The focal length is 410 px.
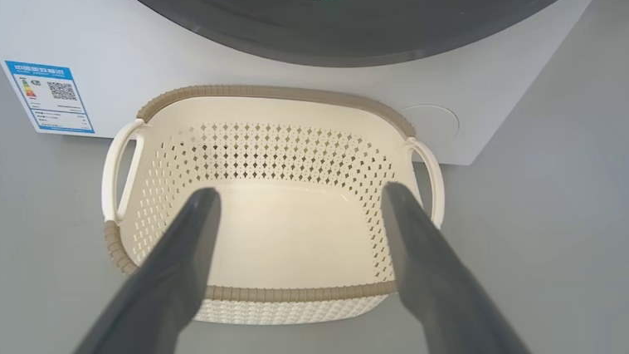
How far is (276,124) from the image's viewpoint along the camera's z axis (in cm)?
44.9

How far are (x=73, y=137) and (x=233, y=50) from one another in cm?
26.8

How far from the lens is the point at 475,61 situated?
406 millimetres

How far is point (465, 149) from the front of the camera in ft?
1.730

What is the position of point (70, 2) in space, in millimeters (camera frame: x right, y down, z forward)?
(-215, -153, 332)

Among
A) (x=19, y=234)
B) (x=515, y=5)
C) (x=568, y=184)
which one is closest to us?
(x=515, y=5)

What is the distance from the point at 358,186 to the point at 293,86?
0.510 feet

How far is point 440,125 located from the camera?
485 mm

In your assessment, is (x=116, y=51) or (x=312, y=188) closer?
(x=116, y=51)

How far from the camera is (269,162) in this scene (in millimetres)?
491

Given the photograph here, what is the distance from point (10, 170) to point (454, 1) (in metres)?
0.510

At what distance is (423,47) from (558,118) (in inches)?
18.74

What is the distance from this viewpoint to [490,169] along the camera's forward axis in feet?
1.908

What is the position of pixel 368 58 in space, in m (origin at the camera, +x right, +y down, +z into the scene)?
(0.049, -0.105, 0.349)

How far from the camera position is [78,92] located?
1.384ft

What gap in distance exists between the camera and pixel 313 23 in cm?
31.7

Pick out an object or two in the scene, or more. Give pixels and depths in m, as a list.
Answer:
- machine (30, 1): 0.329 m

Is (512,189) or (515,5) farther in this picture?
(512,189)
